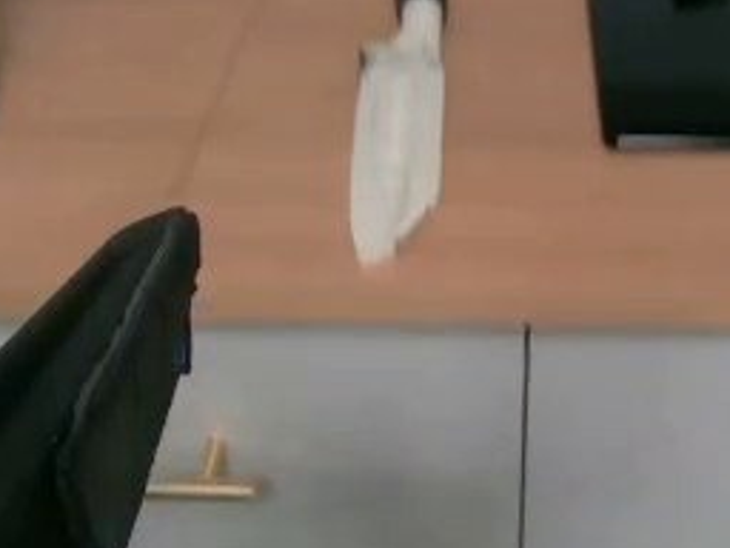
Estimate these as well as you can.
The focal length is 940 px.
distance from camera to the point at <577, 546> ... 0.515 m
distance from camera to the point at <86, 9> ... 0.553 m
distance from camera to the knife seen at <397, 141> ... 0.415 m
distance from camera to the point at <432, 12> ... 0.489 m
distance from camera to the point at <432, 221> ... 0.392 m
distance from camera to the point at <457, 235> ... 0.384 m
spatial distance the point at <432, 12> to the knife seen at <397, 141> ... 0.110 m
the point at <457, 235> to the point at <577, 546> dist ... 0.228 m
